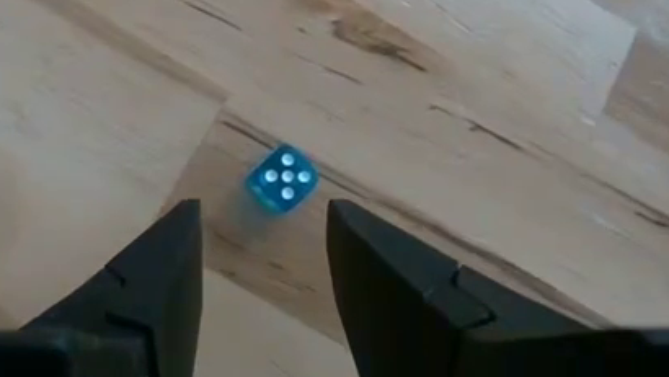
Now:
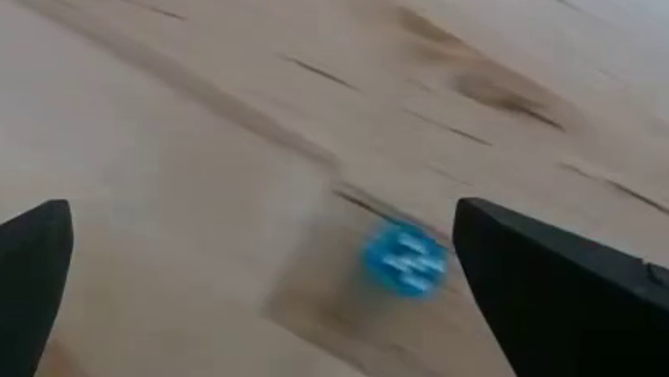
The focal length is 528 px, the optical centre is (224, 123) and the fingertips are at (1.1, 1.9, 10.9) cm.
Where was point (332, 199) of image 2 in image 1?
[219, 129]
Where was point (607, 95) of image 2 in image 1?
[466, 45]
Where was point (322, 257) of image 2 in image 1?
[207, 181]
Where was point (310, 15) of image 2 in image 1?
out of view
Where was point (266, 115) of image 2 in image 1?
[162, 51]
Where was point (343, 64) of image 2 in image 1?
[235, 9]
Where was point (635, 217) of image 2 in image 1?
[487, 151]
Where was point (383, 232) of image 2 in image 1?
[264, 159]
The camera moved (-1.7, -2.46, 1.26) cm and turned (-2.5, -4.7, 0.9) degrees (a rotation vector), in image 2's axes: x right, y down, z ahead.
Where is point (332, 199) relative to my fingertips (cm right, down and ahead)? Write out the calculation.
Same point in image 1: (219, 129)
Lens distortion: small
With the camera's turn undone = (219, 129) rotated by (2.5, 4.7, -0.9) degrees = (262, 106)
Parallax in y = 106 − 199 = -93 px
Pixels from centre = 106 − 123 = -17 px
Depth = (focal length × move down − pixels from centre × move ahead) / parallax = (528 × (-2.46) − (-17) × 1.26) / (-93) = (-1298.88 − (-21.42)) / (-93) = -1277.46 / (-93) = 13.7 cm
Right of the camera = (x − centre x) × depth / focal length = (332 − 224) × 13.7 / 528 = 2.8 cm
Down from the camera = (y − centre y) × depth / focal length = (199 − 123) × 13.7 / 528 = 2.0 cm
Offset = (right, down, depth) − fingertips = (2.8, 2.0, 13.7) − (1.1, 1.9, 10.9) = (1.7, 0.1, 2.8) cm
Between the fingers? no
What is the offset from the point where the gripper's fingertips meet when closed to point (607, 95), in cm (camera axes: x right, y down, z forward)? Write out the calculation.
Same point in image 1: (466, 45)
Lens distortion: small
With the camera's turn undone = (466, 45) rotated by (2.5, 4.7, -0.9) degrees = (521, 13)
Parallax in x = 521 − 607 = -86 px
Pixels from centre = 521 − 224 = 297 px
Depth = (focal length × move right − pixels from centre × move ahead) / parallax = (528 × (-1.7) − 297 × 1.26) / (-86) = (-897.6 − 374.22) / (-86) = -1271.82 / (-86) = 14.8 cm
Right of the camera ≈ 10.9 cm
Down from the camera ≈ -0.8 cm
Offset = (right, down, depth) − fingertips = (10.9, -0.8, 14.8) − (1.1, 1.9, 10.9) = (9.8, -2.7, 3.9) cm
Between the fingers? no
